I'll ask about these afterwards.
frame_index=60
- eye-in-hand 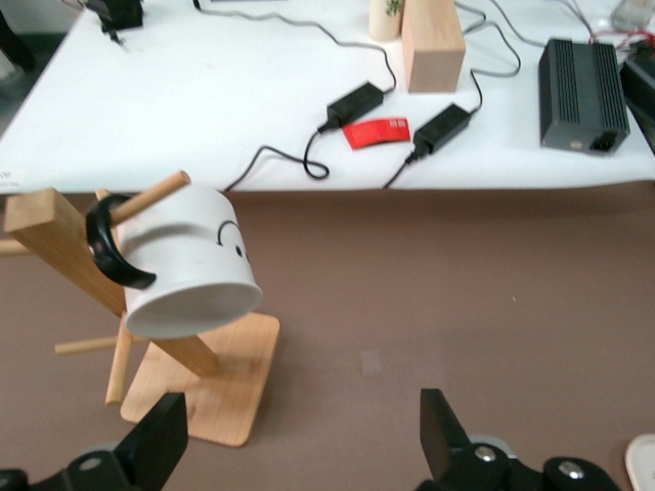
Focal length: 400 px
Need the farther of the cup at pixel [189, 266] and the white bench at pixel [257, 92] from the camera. white bench
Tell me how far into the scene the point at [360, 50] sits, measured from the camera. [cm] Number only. 85.5
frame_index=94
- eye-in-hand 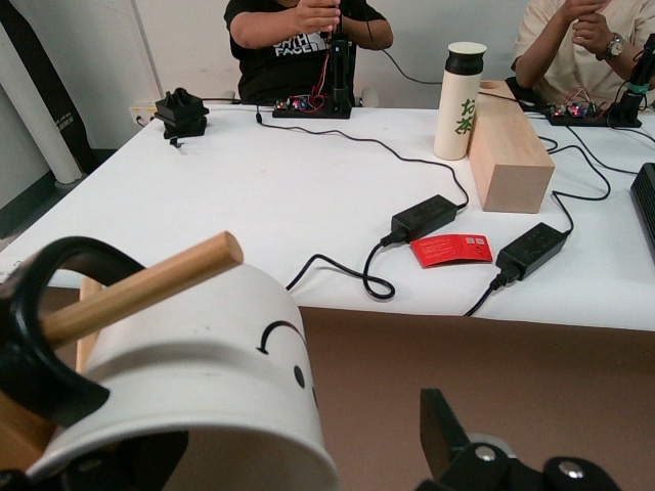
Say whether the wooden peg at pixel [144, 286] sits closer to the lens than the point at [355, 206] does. yes
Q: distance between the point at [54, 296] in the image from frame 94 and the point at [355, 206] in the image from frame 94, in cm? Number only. 47.5
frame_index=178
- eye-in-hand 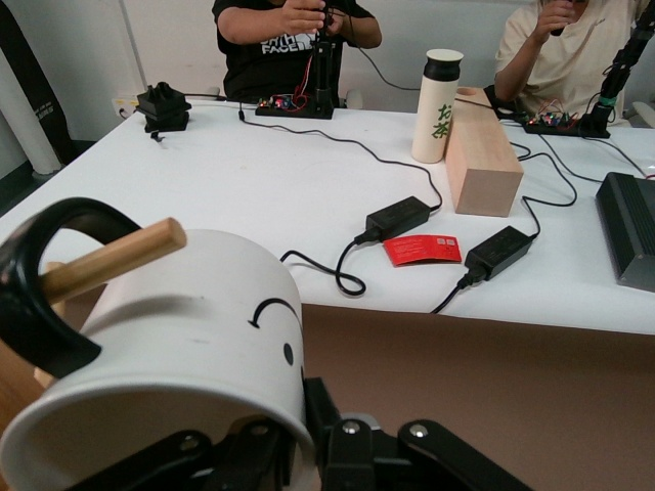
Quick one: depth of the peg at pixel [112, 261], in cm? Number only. 11.7
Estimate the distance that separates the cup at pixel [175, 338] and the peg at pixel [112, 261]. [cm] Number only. 3.0
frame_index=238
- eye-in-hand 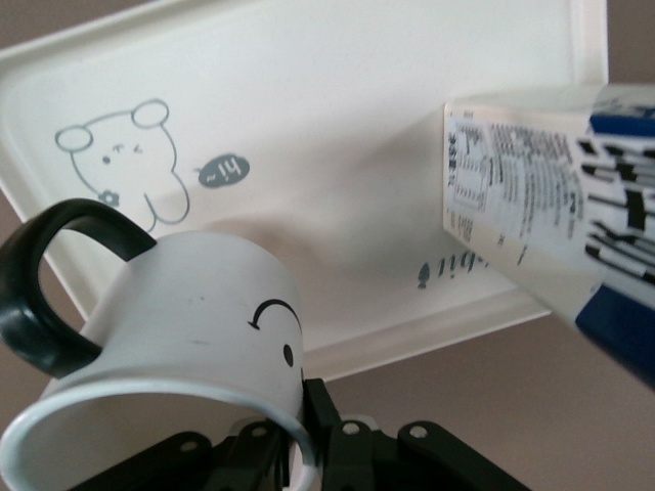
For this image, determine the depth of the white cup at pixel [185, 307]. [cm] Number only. 12.6
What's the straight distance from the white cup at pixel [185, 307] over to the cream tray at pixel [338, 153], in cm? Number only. 12.3
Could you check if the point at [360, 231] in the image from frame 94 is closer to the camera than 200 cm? yes
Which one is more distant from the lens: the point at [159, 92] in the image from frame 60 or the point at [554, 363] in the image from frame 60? point at [159, 92] in the image from frame 60
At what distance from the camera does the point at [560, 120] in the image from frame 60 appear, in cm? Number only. 64.8
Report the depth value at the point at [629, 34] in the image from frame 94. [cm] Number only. 126.6
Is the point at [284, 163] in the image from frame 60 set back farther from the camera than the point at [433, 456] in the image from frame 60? yes
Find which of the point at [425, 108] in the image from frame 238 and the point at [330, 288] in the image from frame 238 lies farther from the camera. point at [330, 288] in the image from frame 238
